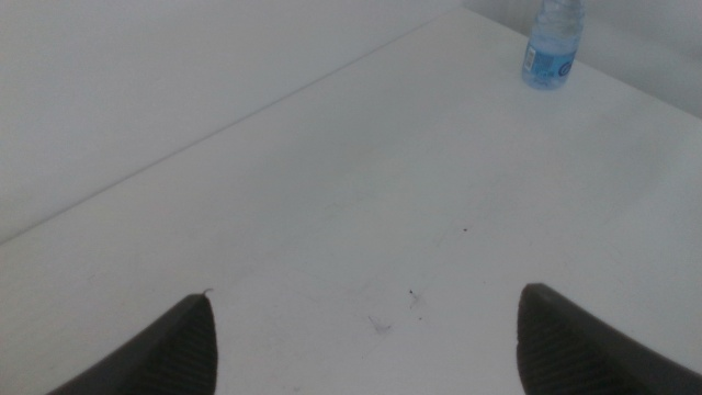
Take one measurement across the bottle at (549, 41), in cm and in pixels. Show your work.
Actual span: about 6.2 cm
Opposite edges: (530, 36), (577, 49)
Span in pixels = sqrt((577 - 530)^2 + (49 - 36)^2) = 49 px
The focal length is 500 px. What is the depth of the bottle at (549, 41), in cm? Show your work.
Depth = focal length * actual span / span in pixels = 500 * 6.2 / 49 = 63.3 cm
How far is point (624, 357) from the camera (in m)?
0.082
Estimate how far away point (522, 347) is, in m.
0.115
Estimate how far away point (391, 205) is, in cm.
58.1
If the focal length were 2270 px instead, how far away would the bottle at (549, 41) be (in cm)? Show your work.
Depth = focal length * actual span / span in pixels = 2270 * 6.2 / 49 = 287.2 cm
